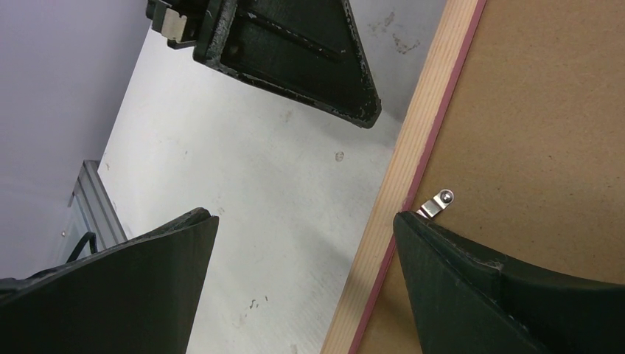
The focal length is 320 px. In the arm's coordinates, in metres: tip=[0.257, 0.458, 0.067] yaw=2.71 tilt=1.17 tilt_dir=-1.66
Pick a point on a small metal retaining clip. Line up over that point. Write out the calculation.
Small metal retaining clip: pixel (436, 203)
Where the gripper would land: (362, 219)
Error right in the picture ≈ 0.047 m
Error up in the picture ≈ 0.006 m
Picture right, in the arm's axes = (cos(yaw), sin(yaw)) = (cos(2.71), sin(2.71)) = (-0.908, 0.418)
Picture up, in the arm's axes = (-sin(yaw), cos(yaw)) = (-0.418, -0.908)
Move = error right · picture right + error up · picture up = 0.047 · (-0.908, 0.418) + 0.006 · (-0.418, -0.908) = (-0.045, 0.014) m
New position = tip + move = (0.257, 0.458) + (-0.045, 0.014) = (0.212, 0.472) m
Length of the move = √((-0.045)² + 0.014²) = 0.047 m
Lined up before the move (within 0.02 m)? 0.047 ≥ 0.02, so no
